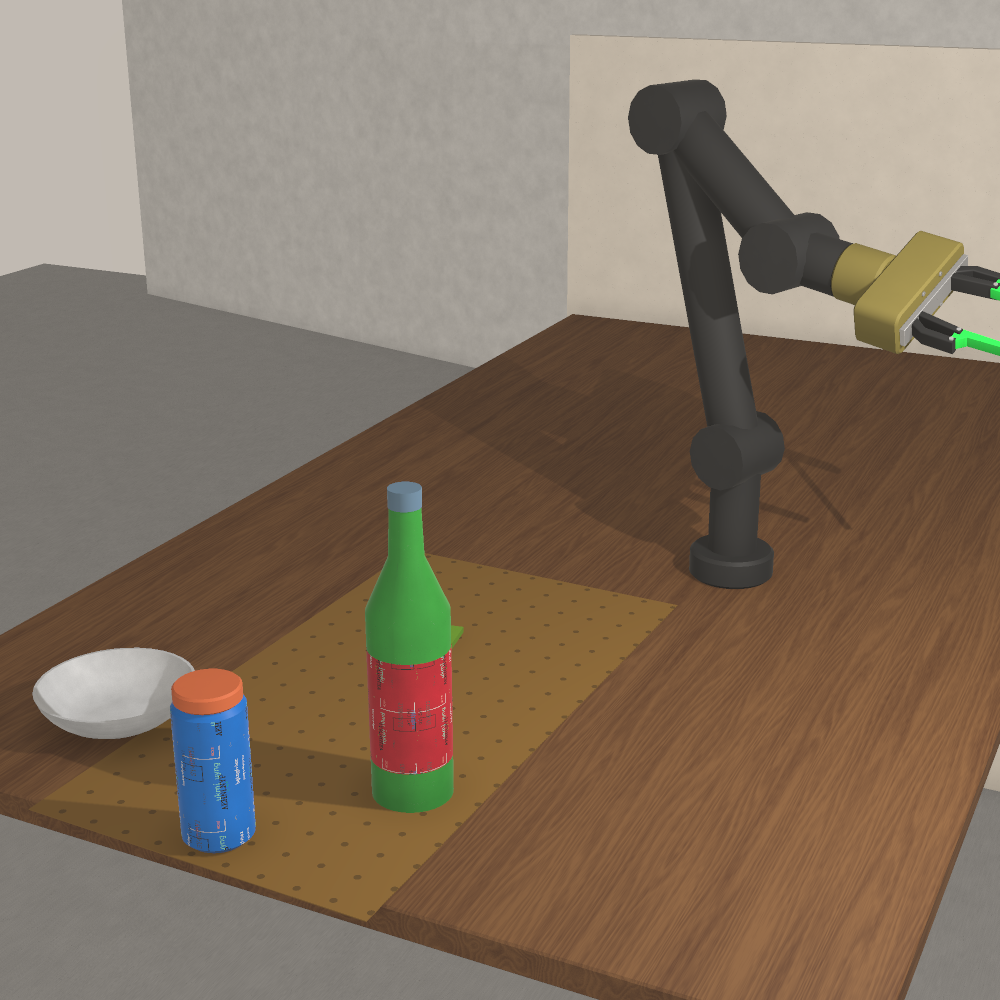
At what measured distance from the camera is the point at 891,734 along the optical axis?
5.051 ft

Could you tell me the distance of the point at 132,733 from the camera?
151.1 centimetres

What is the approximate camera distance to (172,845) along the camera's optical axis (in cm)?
136.2

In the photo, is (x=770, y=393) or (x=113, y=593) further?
(x=770, y=393)

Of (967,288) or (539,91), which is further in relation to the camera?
(539,91)

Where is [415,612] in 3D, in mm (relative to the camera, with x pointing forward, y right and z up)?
(1344, -73, -97)

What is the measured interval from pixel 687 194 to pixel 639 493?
522mm

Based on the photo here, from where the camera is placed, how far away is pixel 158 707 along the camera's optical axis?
1.587 meters

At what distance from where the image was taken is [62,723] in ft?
4.908

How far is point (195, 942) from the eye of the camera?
2.612 metres

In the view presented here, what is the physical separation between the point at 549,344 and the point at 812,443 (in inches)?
27.13

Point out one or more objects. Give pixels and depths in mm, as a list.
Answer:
- bottle (409,668): 1357 mm

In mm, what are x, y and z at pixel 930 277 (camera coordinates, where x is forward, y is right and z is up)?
(1594, 442, 228)

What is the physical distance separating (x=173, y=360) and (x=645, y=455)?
393.3 cm

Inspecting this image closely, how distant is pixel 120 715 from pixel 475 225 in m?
4.242

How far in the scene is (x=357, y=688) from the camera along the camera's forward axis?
1633 mm

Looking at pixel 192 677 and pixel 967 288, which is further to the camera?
pixel 967 288

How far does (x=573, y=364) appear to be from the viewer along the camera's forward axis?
109.22 inches
